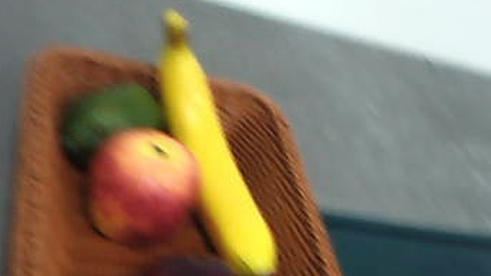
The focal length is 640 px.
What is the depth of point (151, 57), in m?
0.614
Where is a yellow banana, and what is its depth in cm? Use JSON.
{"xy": [238, 231], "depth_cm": 42.0}
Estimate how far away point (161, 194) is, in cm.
38.6
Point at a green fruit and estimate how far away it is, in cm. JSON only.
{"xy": [121, 107], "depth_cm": 43.3}
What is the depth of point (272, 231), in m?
0.459
